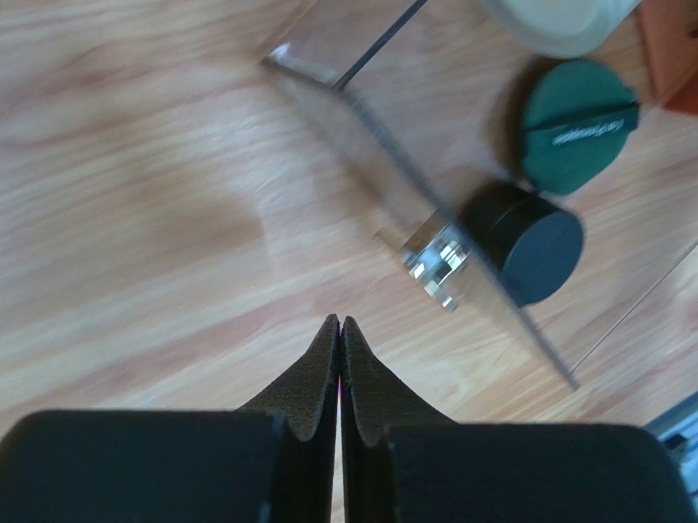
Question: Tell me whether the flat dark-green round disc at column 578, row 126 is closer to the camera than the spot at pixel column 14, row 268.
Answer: No.

